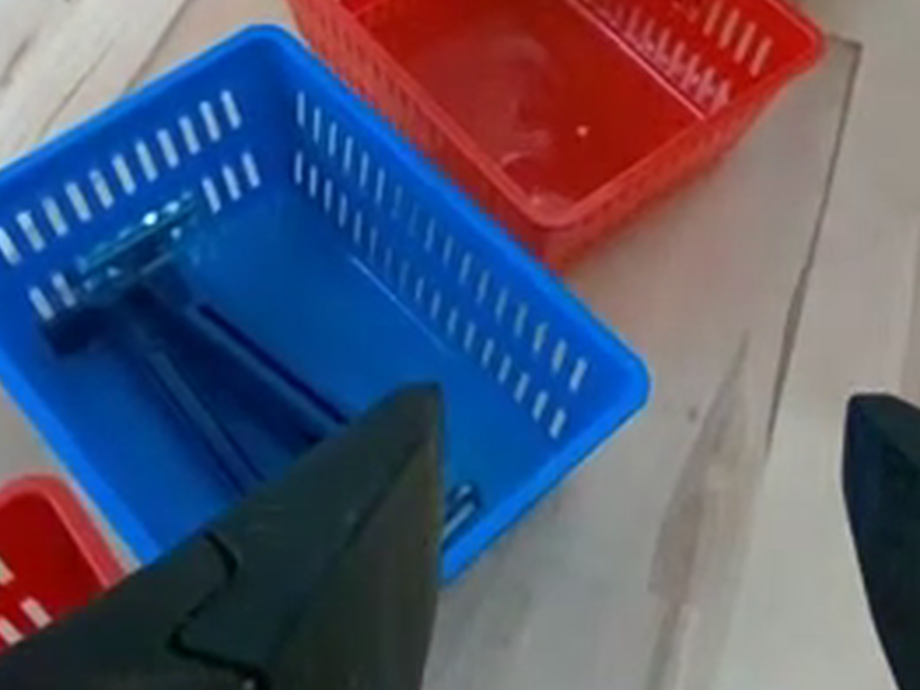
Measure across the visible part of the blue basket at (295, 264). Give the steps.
Physical size ≈ 11.6 cm
Edge pixels: (83, 492), (435, 172)
Apparent size = √((435 − 83)² + (492 − 172)²) = 476 px
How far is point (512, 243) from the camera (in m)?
0.292
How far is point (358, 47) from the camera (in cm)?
33.9
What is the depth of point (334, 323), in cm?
33.7
